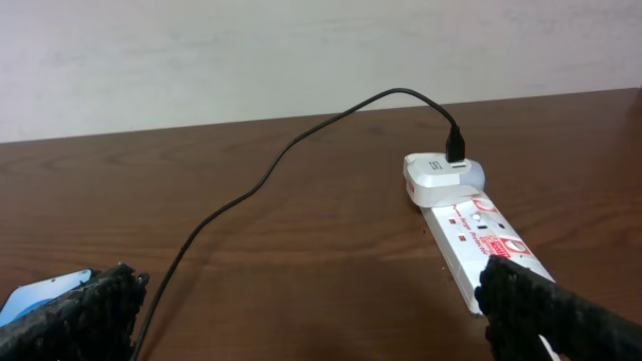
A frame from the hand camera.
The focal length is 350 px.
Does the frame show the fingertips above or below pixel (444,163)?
The fingertips appear below pixel (444,163) in the frame.

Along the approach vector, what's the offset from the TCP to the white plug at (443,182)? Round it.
The white plug at (443,182): 21 cm.

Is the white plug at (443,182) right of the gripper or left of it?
It's right for the white plug at (443,182).

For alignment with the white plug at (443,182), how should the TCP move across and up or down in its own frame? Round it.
It's 13 cm to the right and 7 cm down in the gripper's frame.

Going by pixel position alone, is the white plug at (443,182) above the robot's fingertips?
Yes.

